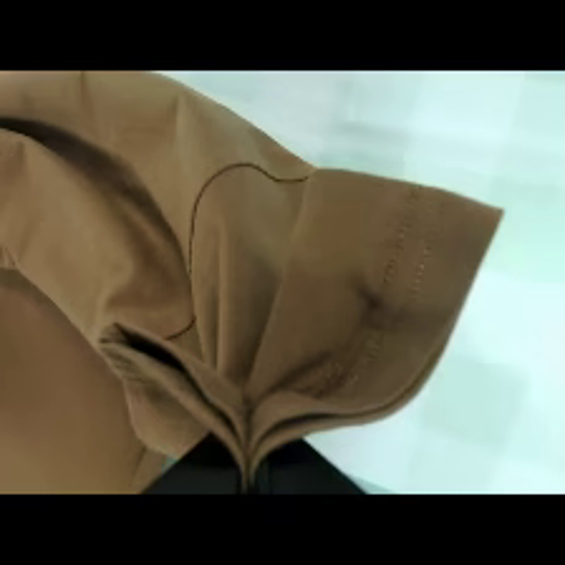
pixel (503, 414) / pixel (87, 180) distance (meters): 0.215
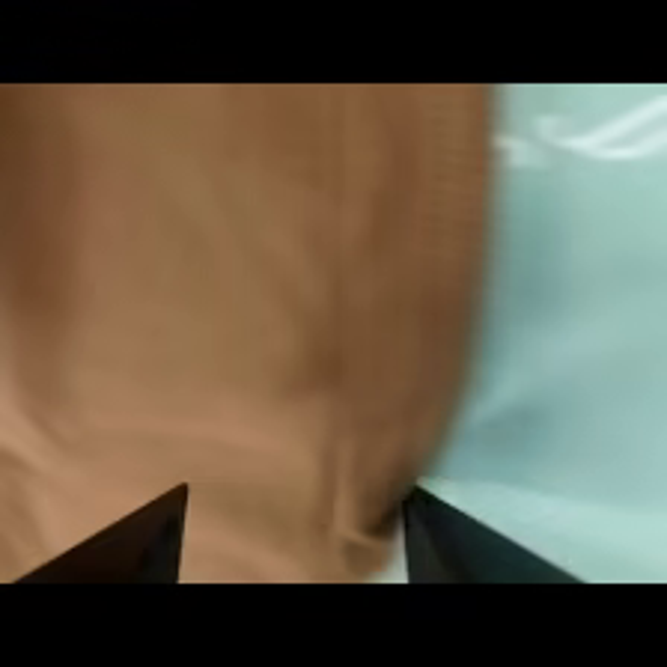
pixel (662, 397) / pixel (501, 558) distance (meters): 0.046
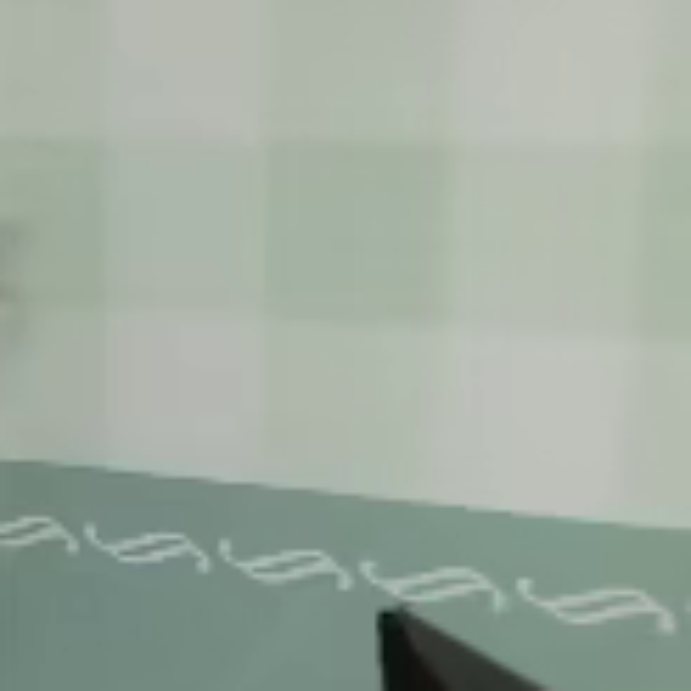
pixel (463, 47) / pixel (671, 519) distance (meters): 0.109
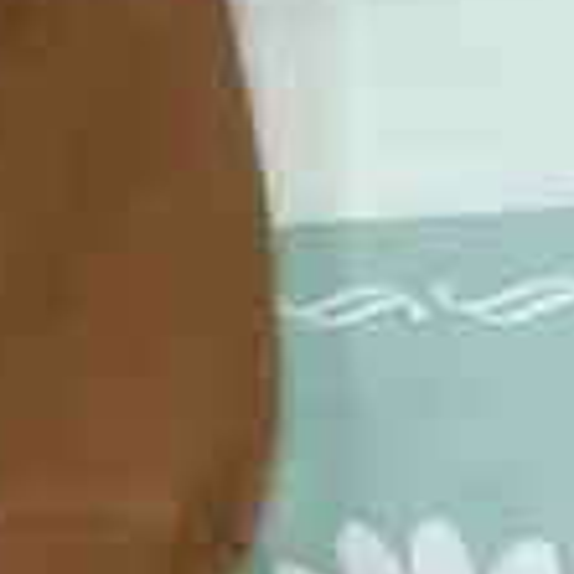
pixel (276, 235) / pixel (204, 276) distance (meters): 0.020
